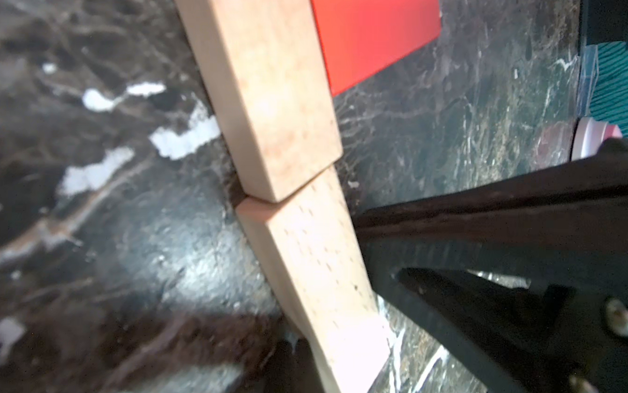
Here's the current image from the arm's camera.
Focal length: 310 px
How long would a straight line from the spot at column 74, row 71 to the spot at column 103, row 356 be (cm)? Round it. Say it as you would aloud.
five centimetres
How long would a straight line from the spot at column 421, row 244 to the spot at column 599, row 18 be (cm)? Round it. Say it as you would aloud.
forty centimetres
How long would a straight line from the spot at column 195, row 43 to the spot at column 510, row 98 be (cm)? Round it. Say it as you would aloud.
twenty-three centimetres
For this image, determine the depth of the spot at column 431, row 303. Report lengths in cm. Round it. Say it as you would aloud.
ten centimetres
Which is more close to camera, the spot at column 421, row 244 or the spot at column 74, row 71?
the spot at column 74, row 71
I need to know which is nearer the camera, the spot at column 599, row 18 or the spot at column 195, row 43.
the spot at column 195, row 43
